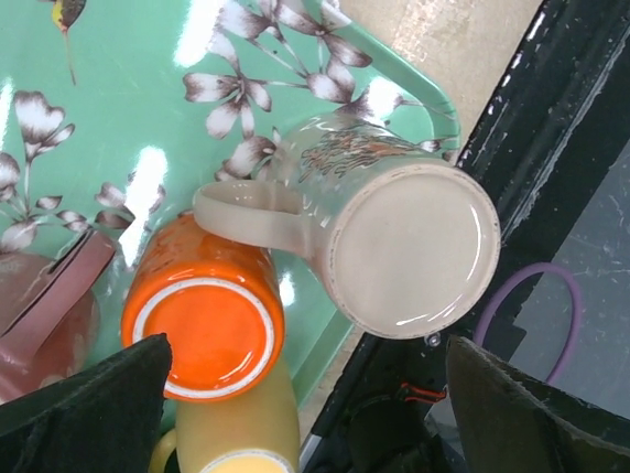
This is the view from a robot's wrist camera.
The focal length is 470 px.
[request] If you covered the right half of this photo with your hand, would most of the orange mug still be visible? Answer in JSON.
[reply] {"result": "yes"}
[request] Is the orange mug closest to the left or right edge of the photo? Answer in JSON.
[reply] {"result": "left"}
